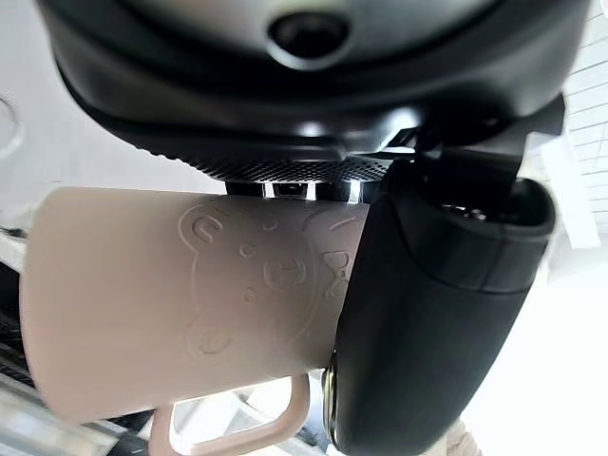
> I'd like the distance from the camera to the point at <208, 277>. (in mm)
91
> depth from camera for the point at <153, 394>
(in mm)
84
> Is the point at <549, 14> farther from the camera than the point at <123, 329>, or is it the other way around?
point at <123, 329>
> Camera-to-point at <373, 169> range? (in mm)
86
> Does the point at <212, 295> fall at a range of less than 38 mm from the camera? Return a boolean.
false
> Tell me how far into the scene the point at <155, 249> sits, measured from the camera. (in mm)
87
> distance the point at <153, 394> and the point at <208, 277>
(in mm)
37
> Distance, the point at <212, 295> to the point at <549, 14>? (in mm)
99
